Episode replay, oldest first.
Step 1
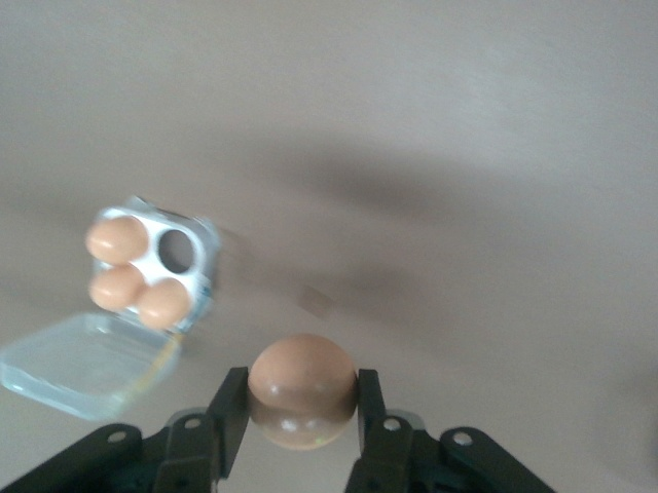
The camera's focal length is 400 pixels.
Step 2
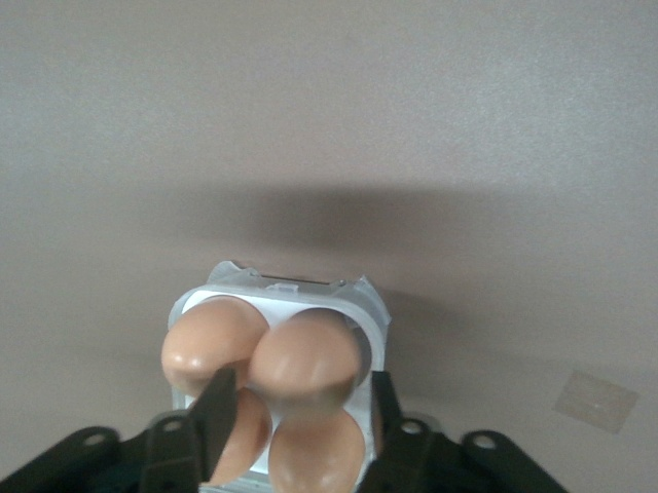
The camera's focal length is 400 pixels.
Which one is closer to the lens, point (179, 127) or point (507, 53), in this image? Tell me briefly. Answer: That's point (507, 53).
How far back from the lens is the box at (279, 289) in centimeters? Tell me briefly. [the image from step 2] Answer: The depth is 18 centimeters.
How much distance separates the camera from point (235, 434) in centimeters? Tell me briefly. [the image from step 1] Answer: Close to 14 centimeters.
